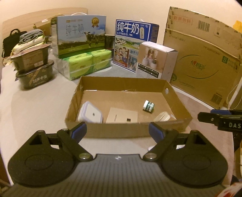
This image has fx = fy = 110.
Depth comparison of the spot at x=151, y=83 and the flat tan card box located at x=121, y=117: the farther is the spot at x=151, y=83.
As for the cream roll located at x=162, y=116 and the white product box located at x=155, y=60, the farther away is the white product box.
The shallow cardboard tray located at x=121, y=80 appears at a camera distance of 42 cm.
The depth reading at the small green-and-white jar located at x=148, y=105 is 35 cm.
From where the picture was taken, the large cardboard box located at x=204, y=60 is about 37 cm away.
